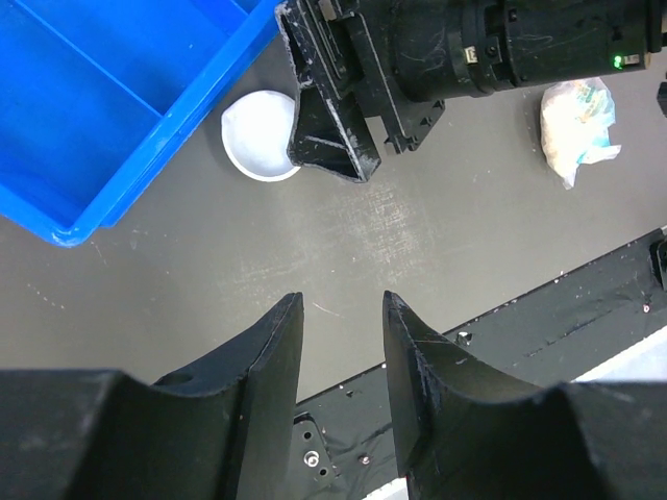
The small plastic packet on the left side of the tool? No
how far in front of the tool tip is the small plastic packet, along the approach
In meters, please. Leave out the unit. 0.255
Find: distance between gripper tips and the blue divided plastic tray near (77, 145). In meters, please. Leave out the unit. 0.247
